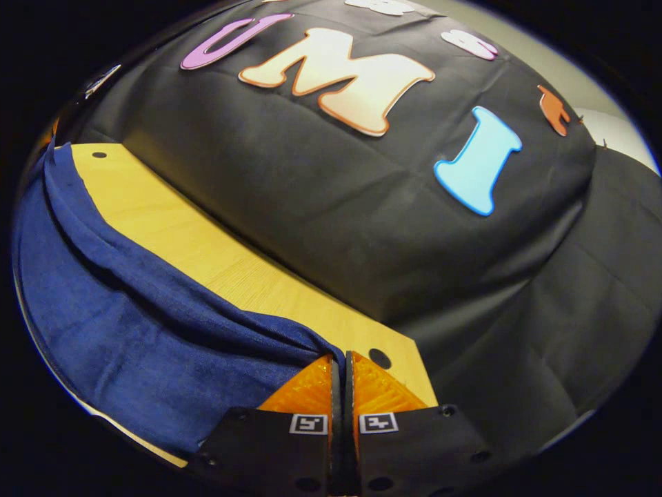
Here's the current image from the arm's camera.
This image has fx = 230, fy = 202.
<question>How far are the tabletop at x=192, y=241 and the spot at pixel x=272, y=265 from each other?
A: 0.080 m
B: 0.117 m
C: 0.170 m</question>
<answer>C: 0.170 m</answer>
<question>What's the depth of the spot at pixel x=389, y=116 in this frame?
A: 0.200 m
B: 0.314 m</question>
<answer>B: 0.314 m</answer>
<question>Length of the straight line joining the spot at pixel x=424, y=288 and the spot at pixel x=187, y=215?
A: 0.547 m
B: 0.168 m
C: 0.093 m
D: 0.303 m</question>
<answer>A: 0.547 m</answer>
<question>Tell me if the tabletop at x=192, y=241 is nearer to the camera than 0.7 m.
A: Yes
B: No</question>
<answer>A: Yes</answer>
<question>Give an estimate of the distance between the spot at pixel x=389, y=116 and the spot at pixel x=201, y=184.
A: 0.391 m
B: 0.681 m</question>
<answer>A: 0.391 m</answer>
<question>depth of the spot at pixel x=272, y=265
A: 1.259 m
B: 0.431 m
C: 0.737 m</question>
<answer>B: 0.431 m</answer>
